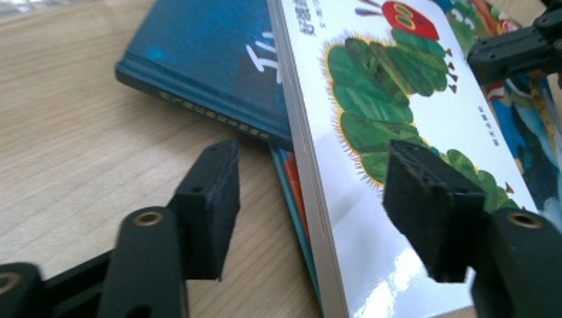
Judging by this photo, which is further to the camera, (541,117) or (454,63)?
(541,117)

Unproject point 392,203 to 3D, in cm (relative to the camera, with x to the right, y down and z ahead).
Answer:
(3.3, 1.3, 9.0)

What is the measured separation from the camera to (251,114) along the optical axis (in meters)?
0.13

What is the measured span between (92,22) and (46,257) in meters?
0.11

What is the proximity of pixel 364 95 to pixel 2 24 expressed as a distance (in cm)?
16.3

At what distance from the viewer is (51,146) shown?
4.84 inches

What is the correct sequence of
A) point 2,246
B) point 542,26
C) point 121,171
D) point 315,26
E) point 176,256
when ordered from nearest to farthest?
point 176,256 → point 2,246 → point 121,171 → point 315,26 → point 542,26

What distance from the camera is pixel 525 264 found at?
52 mm

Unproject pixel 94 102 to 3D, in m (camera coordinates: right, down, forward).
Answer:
(-0.082, -0.025, 0.136)

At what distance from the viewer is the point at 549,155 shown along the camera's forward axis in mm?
218

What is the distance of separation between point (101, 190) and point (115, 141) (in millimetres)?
23

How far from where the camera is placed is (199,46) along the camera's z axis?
0.13m

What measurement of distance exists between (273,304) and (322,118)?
84 millimetres

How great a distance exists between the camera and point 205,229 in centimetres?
7.0

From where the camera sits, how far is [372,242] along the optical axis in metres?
0.10

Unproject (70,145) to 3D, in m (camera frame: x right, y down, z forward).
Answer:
(-0.086, -0.006, 0.126)

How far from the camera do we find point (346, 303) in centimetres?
10.6

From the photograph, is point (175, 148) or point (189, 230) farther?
point (175, 148)

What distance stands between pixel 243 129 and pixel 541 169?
0.21 meters

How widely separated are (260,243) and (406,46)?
0.454 feet

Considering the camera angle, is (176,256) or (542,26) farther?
(542,26)

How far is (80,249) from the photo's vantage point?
114mm

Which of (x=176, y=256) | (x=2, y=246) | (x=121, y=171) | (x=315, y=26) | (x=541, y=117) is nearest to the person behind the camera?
(x=176, y=256)
